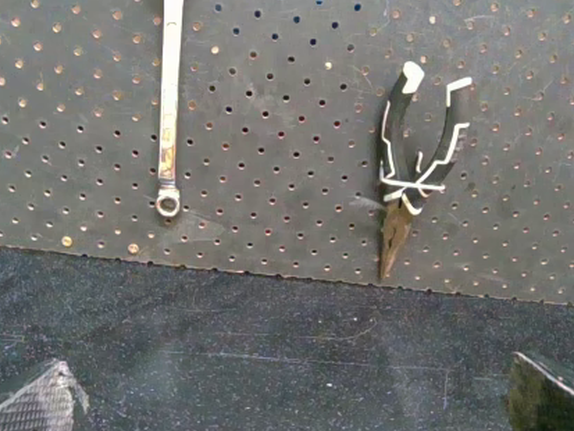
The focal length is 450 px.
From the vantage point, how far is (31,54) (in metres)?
0.300

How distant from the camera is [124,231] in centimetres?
35.7

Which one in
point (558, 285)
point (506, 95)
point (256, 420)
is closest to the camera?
point (256, 420)

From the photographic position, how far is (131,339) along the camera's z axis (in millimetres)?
295

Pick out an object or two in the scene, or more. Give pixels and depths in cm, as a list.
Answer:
- pliers [400, 188]: 33.4 cm
- wrench [173, 79]: 31.0 cm

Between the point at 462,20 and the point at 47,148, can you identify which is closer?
the point at 462,20

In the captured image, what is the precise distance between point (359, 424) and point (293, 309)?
0.101 metres

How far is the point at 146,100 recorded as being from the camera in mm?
316

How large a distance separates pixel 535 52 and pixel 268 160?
7.92 inches

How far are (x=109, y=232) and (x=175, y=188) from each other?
0.068 metres

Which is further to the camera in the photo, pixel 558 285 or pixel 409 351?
pixel 558 285

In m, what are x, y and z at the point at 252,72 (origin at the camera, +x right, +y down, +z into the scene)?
(-0.024, -0.099, 0.312)

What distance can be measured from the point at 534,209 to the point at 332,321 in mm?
185

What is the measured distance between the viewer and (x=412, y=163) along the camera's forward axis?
13.48 inches

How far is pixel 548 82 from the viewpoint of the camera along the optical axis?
0.323 metres

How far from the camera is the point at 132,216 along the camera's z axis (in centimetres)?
35.1

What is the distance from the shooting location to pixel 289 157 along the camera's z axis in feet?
1.108

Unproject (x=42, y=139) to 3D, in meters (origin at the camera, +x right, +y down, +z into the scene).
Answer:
(-0.178, -0.055, 0.323)
